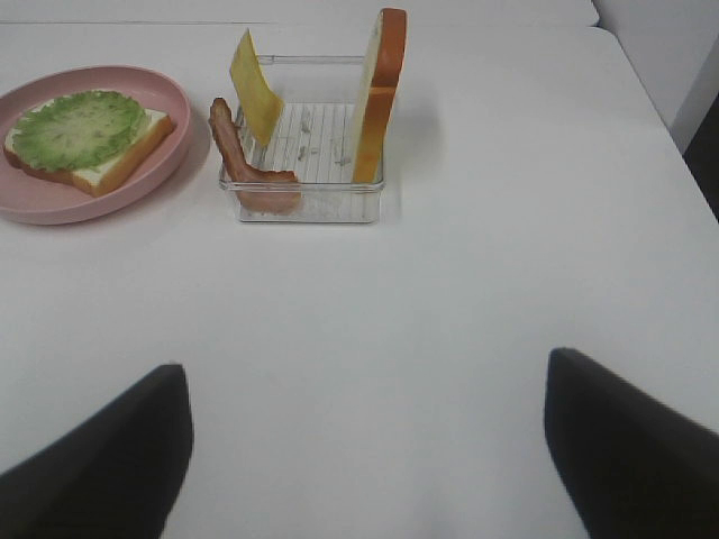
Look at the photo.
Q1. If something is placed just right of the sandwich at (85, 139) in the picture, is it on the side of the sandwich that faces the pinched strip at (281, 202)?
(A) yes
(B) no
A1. A

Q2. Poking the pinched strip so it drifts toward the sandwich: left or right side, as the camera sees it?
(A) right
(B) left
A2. A

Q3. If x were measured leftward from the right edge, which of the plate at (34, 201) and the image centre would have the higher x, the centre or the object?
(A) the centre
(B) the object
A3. B

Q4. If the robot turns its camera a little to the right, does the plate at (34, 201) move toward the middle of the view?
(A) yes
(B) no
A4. B

